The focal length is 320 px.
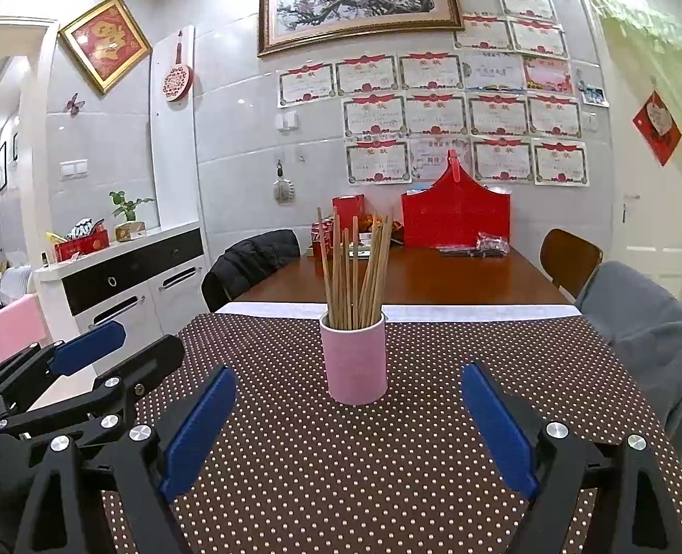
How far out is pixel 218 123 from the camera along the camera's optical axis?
1.412 m

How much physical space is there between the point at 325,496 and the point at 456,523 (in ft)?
0.406

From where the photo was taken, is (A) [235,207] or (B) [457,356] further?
(A) [235,207]

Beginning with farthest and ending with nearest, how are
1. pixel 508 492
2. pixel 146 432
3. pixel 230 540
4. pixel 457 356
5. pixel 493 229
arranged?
pixel 493 229 > pixel 457 356 > pixel 508 492 > pixel 230 540 > pixel 146 432

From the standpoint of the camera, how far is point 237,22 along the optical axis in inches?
47.36

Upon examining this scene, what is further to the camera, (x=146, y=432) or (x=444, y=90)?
(x=444, y=90)

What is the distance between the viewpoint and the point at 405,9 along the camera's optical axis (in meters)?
1.006

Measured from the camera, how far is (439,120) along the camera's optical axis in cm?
116.1

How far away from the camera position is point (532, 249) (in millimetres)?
1209

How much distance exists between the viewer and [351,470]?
0.917 ft

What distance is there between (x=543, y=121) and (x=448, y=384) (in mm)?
1251

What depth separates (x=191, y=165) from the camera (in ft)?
4.924

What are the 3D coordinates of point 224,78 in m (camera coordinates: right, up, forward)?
(-0.605, 1.021, 1.325)

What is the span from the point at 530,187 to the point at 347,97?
0.876m

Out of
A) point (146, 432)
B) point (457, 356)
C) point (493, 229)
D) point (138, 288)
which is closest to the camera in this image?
point (146, 432)

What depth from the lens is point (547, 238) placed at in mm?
1027

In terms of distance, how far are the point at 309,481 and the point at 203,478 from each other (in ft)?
0.384

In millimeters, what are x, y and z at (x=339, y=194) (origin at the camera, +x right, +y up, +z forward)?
(-9, 365, 1372)

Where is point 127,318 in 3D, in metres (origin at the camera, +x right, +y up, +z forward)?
(-0.900, -0.171, 1.113)

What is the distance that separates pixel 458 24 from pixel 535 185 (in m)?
0.781

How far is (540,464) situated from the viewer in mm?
60

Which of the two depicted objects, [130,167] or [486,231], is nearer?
[486,231]

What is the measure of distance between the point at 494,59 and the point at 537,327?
1.176m
